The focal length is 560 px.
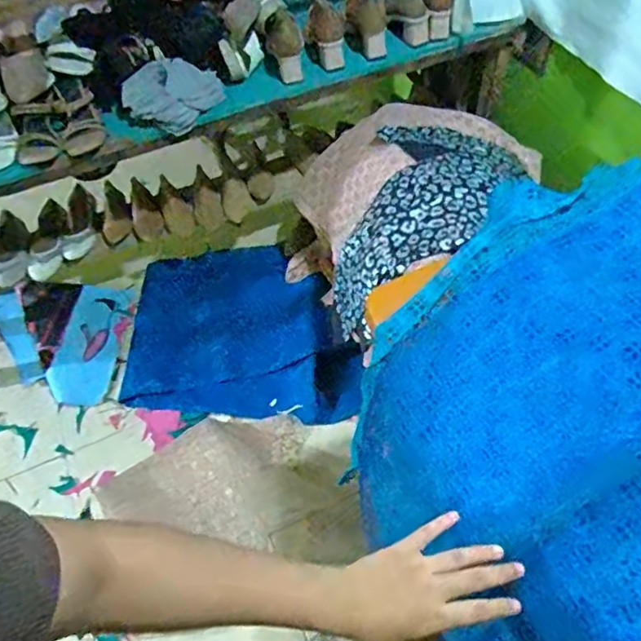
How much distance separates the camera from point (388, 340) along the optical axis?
2.224ft

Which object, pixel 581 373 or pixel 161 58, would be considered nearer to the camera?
pixel 581 373

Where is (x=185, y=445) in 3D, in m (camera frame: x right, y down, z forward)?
(-0.324, 0.301, 1.367)

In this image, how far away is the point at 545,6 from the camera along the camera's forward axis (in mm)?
1192

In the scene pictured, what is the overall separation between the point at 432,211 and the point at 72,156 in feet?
2.378

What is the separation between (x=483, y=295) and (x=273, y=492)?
29.92 inches

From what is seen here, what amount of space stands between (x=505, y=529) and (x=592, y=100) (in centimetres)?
117.0

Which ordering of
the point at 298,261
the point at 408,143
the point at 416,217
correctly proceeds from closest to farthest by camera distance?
the point at 416,217 < the point at 408,143 < the point at 298,261

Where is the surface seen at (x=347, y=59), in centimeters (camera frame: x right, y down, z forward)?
(5.9, -56.5, 119.4)

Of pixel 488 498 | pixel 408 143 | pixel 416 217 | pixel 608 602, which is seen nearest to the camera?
pixel 608 602

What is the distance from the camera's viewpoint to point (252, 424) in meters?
1.381

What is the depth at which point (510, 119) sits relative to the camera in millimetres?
1427

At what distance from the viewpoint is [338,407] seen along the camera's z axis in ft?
4.420

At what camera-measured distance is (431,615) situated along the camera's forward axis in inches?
17.47

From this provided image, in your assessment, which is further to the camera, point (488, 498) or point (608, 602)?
point (488, 498)

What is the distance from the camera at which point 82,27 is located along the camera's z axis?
3.844ft

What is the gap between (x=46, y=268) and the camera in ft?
4.608

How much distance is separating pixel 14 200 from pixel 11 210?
5.8cm

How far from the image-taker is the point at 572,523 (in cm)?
49.8

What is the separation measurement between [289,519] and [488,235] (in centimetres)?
74.9

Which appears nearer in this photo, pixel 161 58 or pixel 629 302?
pixel 629 302

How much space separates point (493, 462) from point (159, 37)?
1.179 meters

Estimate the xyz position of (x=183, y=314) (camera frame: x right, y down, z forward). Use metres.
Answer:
(-0.391, -0.019, 1.609)
